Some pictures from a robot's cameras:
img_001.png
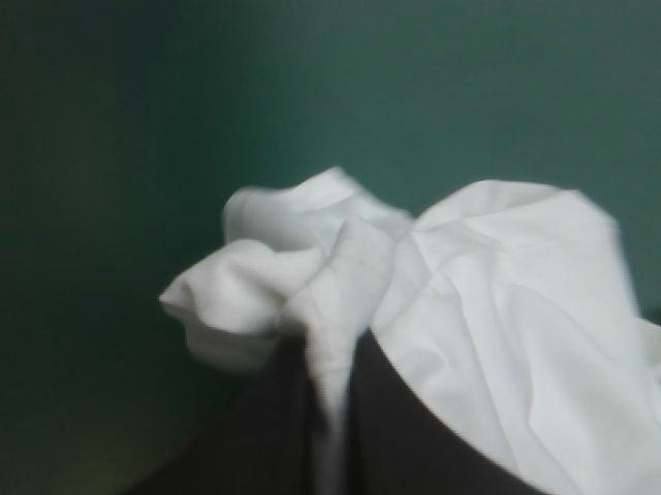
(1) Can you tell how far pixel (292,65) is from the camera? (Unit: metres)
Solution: 0.326
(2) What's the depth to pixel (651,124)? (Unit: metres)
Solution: 0.317
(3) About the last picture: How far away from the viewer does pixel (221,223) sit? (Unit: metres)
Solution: 0.297
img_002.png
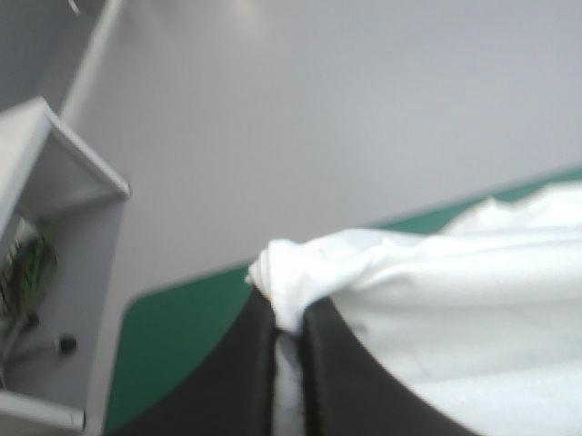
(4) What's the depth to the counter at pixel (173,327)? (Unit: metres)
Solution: 0.608
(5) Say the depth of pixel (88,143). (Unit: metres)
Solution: 2.835
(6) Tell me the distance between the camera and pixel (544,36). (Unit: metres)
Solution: 1.878
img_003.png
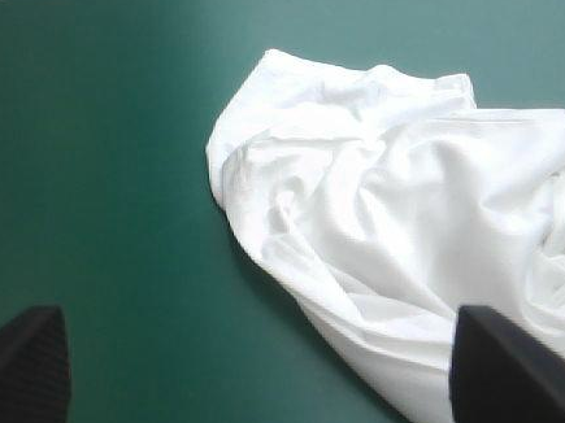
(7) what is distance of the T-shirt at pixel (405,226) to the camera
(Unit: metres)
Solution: 0.431
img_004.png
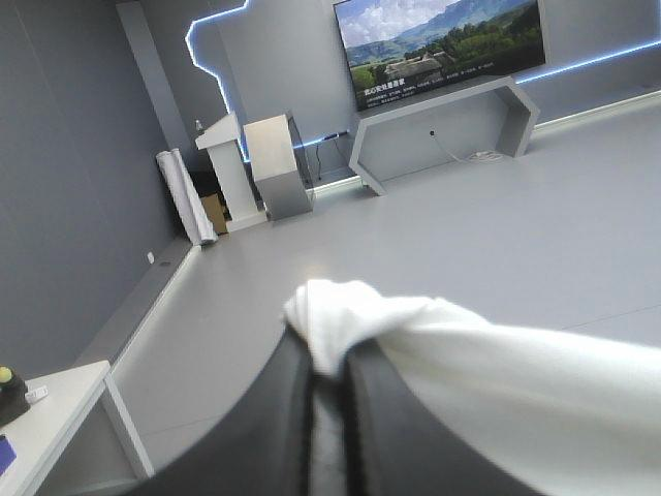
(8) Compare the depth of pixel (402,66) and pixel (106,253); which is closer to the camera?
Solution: pixel (106,253)
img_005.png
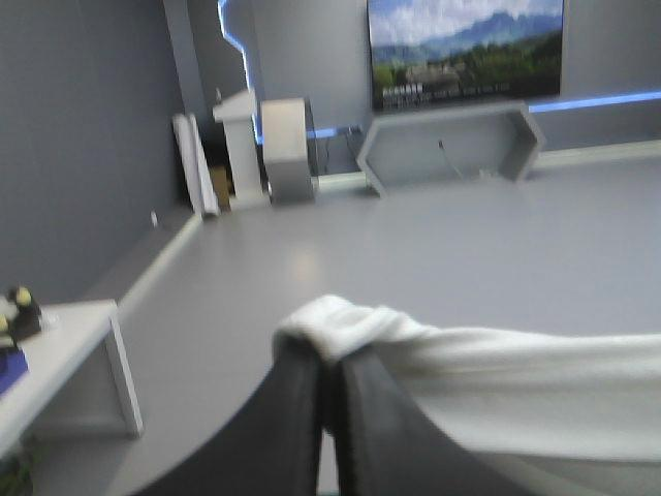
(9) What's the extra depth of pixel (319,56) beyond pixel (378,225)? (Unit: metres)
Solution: 1.266
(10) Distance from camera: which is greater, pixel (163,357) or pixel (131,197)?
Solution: pixel (131,197)
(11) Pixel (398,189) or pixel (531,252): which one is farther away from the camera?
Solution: pixel (398,189)
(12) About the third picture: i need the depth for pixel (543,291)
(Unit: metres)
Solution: 0.395
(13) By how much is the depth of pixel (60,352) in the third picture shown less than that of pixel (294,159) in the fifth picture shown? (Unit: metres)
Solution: 6.195
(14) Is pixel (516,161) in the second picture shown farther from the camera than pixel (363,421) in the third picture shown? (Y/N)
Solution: Y.
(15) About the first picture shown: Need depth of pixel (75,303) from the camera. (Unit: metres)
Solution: 0.285
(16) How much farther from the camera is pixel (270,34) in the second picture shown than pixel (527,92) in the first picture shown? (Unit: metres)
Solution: 2.587
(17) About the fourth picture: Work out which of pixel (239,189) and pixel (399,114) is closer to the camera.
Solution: pixel (399,114)
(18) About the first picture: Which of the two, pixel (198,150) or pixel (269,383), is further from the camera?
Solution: pixel (198,150)
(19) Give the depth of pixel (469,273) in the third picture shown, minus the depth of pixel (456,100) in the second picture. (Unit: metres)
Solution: -1.428
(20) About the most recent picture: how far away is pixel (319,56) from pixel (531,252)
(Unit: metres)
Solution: 3.611
